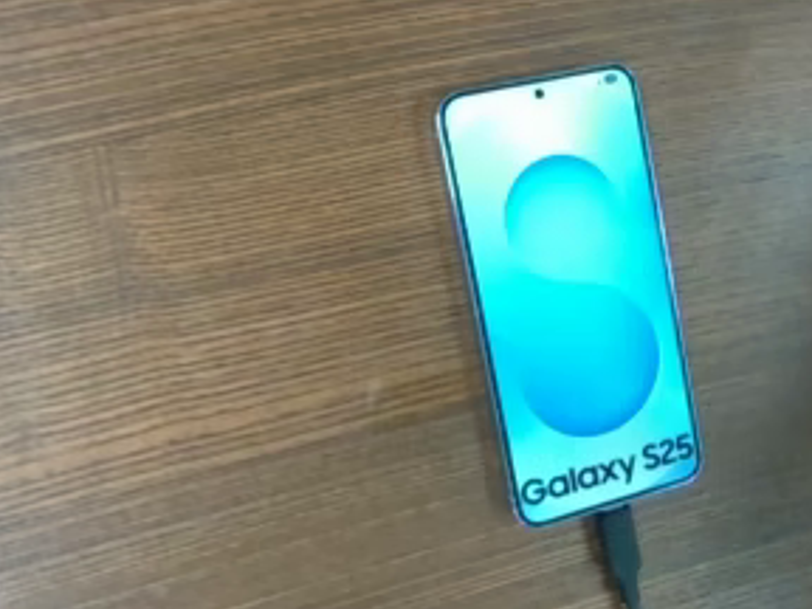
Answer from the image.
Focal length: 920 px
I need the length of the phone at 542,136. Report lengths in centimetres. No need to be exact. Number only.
14
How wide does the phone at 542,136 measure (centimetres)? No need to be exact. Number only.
7
